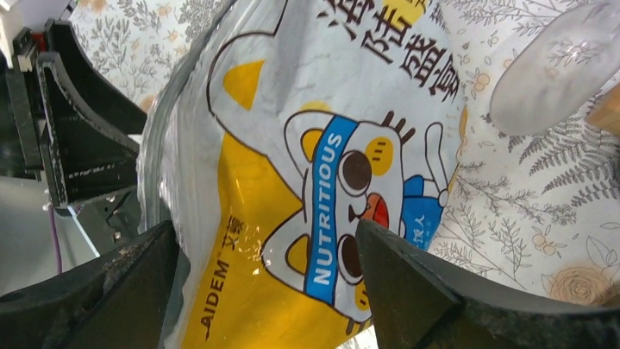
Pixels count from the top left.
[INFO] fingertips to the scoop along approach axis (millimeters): 203
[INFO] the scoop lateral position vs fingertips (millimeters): right: 264
